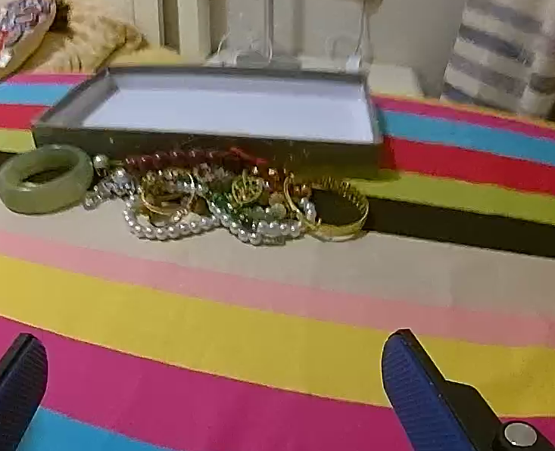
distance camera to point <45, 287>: 24.6 cm
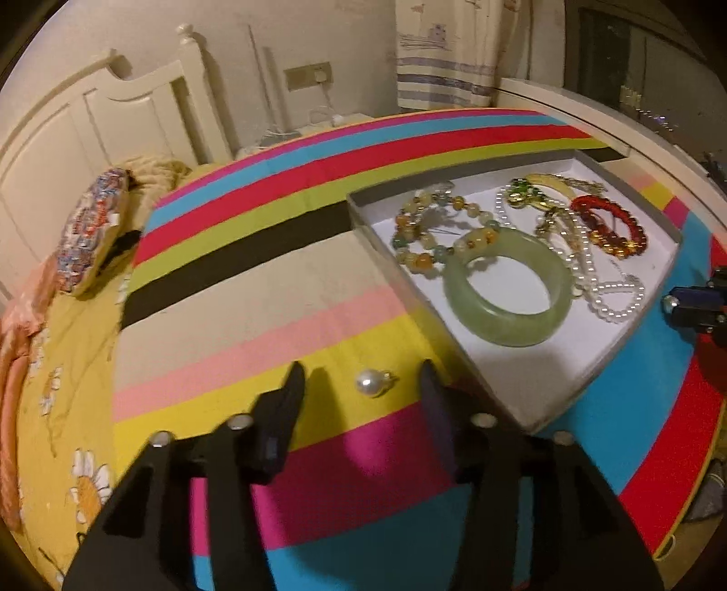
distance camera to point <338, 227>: 21.2 cm
